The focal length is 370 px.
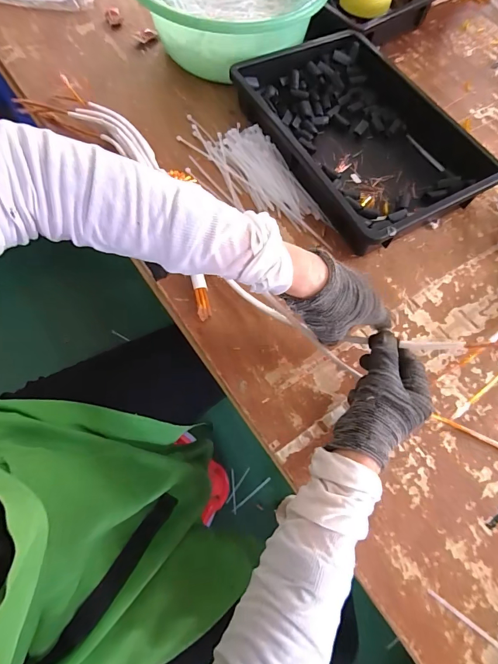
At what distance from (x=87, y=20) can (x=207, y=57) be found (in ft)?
0.945

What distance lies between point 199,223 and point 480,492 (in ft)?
1.290

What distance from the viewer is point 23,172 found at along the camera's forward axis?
0.241 m

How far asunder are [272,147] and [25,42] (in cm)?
47.6

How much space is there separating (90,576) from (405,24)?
99.6 centimetres

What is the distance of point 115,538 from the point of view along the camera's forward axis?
0.471 meters

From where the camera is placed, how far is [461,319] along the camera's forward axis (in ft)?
1.530

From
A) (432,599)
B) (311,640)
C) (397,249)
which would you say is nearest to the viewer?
(311,640)

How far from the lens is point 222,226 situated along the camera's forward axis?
0.902 ft

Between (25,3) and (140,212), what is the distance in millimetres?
720

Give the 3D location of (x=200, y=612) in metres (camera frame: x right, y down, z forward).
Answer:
(-0.058, 0.343, 0.464)

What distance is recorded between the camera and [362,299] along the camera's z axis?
322 mm

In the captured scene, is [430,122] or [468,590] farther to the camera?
[430,122]

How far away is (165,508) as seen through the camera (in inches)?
20.72

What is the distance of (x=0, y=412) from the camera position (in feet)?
1.542

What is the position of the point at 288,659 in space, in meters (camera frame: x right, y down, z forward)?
(0.029, 0.227, 0.260)

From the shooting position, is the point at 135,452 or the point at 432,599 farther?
the point at 135,452

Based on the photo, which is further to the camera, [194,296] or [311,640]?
[194,296]

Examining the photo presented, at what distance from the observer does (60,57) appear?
0.622 meters

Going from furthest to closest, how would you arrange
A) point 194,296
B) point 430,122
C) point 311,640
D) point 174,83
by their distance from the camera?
point 174,83 > point 430,122 > point 194,296 > point 311,640

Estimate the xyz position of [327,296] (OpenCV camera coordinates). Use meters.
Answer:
(0.064, -0.029, 0.294)

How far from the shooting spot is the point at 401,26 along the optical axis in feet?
2.175

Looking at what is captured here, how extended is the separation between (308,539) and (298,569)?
0.021 metres
